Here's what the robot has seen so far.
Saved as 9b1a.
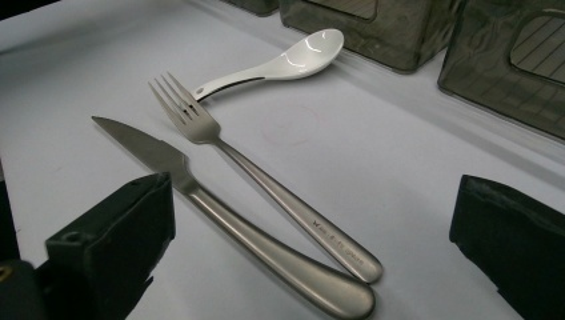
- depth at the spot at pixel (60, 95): 26.6 cm.
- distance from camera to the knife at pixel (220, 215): 15.5 cm.
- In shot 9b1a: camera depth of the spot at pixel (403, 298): 11.9 cm.
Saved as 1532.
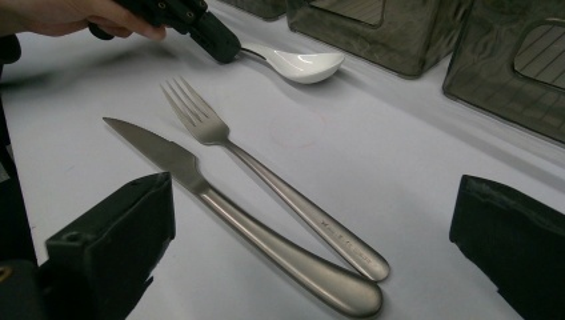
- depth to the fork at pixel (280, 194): 16.5 cm.
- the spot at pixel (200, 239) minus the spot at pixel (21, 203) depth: -4.3 cm.
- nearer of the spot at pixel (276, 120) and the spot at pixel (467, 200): The spot at pixel (467, 200).
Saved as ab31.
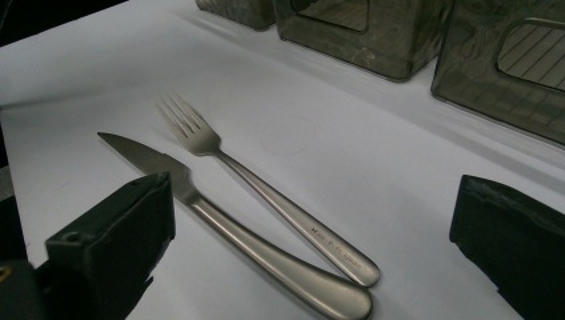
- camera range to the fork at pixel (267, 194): 16.9 cm.
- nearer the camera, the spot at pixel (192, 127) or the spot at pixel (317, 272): The spot at pixel (317, 272).
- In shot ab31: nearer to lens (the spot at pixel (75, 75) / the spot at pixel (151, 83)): The spot at pixel (151, 83).
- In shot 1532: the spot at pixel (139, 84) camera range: 26.6 cm.
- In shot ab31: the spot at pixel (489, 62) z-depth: 16.2 cm.
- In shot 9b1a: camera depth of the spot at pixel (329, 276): 12.7 cm.
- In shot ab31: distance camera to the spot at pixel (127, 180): 19.9 cm.
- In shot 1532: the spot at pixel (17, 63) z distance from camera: 33.6 cm.
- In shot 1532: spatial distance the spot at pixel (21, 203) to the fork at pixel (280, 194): 18.1 cm.
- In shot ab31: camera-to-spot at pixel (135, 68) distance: 31.0 cm.
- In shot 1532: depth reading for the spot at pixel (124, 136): 21.5 cm.
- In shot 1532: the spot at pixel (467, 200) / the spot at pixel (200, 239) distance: 12.5 cm.
